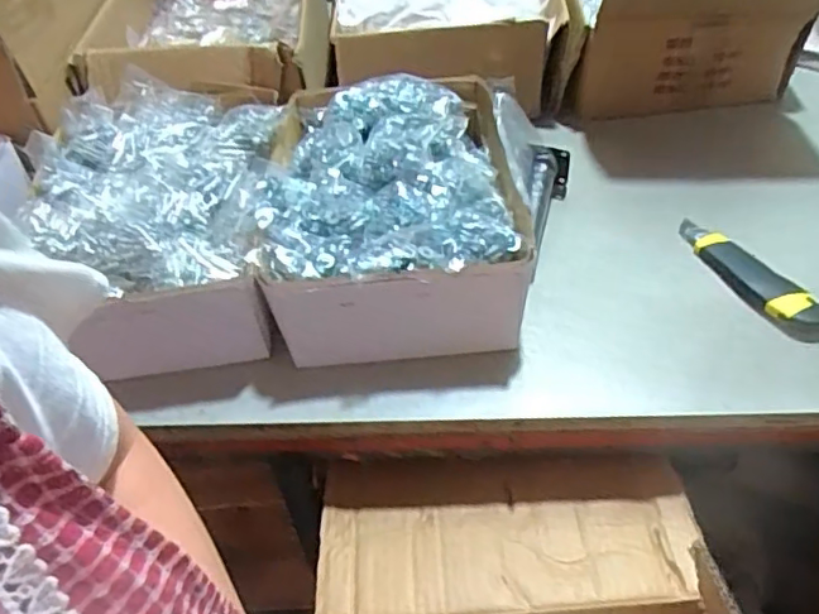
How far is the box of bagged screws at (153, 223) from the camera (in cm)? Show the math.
Edges: (135, 68), (135, 378)
Real size ~ 29.6 cm
Size in the image = 378 - 68 = 310 px
Focal length ~ 710 px
Distance from the camera = focal length * real size / size in the image = 710 * 29.6 / 310 = 67.8 cm
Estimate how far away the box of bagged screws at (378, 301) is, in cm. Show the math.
Edges: (435, 80), (435, 357)
Real size ~ 26.6 cm
Size in the image = 357 - 80 = 277 px
Distance from the camera = focal length * real size / size in the image = 710 * 26.6 / 277 = 68.2 cm
